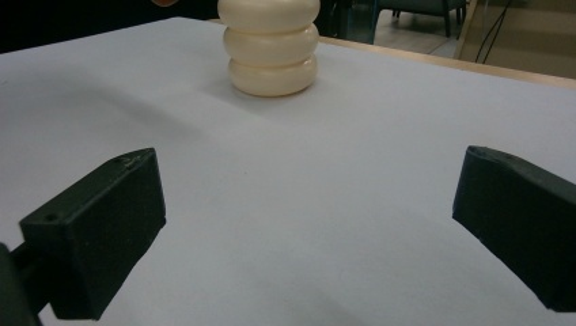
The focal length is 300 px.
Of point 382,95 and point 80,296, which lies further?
point 382,95

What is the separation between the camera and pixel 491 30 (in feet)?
4.031

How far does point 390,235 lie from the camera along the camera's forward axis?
170mm

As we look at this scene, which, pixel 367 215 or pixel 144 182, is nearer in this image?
pixel 144 182

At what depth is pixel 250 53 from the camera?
293 millimetres

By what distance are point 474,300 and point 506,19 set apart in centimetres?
147.0

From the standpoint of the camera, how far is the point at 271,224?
7.11 inches

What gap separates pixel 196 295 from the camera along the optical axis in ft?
0.478

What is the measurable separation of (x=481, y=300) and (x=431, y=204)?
6.3 cm

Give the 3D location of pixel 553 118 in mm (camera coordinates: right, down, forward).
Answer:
(240, -40, 263)

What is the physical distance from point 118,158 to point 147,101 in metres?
0.280

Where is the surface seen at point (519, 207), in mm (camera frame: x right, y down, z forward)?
(57, 11, 72)

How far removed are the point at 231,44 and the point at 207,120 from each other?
0.084 meters

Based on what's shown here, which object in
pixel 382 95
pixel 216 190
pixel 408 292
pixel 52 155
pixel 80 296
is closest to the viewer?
pixel 80 296

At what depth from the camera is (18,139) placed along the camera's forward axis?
10.67 inches

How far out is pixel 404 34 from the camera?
2.979 metres

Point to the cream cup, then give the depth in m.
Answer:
(273,44), 0.286 m

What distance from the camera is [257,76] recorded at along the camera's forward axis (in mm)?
307
